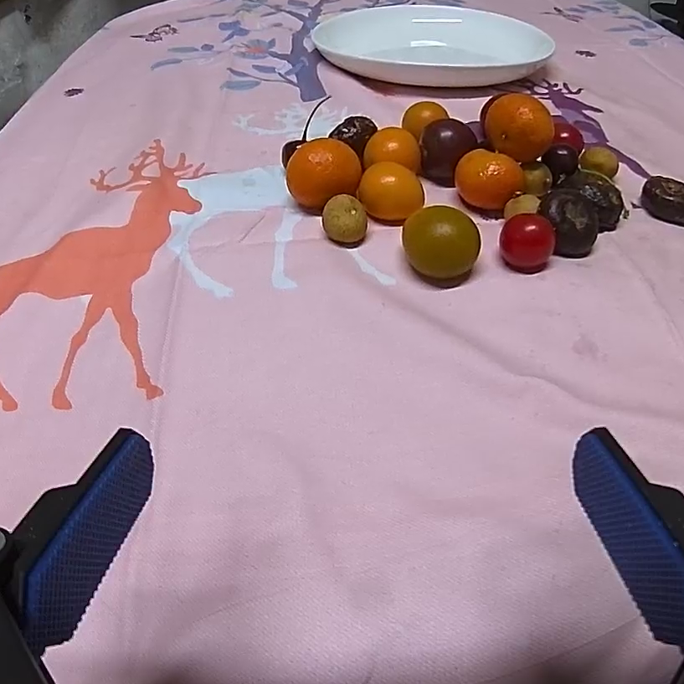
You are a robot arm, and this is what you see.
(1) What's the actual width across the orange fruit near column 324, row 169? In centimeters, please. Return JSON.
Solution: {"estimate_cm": 4.4}
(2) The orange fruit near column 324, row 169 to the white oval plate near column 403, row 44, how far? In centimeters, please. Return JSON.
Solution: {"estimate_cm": 33.3}
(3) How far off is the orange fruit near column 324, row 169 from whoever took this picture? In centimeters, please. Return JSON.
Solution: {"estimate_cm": 28.9}
